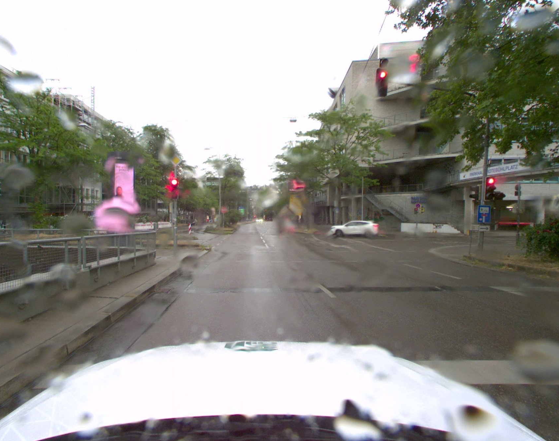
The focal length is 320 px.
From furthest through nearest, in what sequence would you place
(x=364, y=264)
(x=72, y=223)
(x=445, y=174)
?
(x=445, y=174)
(x=72, y=223)
(x=364, y=264)

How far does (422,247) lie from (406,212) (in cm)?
2348

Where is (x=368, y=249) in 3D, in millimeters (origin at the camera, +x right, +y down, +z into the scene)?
(4539, 1504, 17189)

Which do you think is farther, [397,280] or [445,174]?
[445,174]

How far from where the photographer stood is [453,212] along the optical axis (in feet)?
127

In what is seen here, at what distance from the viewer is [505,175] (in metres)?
26.5

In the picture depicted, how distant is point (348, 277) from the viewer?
29.1 feet

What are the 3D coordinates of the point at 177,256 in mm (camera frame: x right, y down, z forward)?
(-3955, 1367, 11912)

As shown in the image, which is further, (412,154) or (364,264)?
(412,154)

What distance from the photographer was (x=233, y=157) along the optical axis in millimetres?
47986

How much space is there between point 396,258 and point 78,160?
28455mm

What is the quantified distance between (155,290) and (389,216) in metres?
40.1

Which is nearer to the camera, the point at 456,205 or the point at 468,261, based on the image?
the point at 468,261

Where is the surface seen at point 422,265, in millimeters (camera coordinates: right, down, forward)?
(4792, 1520, 11468)

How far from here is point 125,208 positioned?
16.2 m

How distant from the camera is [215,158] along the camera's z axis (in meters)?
46.3

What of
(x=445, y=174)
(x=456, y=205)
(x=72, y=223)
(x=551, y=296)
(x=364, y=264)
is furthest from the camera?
(x=456, y=205)

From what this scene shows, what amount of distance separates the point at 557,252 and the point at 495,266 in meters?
1.78

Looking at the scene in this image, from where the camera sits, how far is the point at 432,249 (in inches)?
681

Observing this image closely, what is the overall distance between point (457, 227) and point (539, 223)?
87.4 feet

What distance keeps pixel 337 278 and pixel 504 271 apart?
532 centimetres

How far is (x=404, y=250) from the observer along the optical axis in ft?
56.6

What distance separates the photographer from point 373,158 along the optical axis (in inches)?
1716
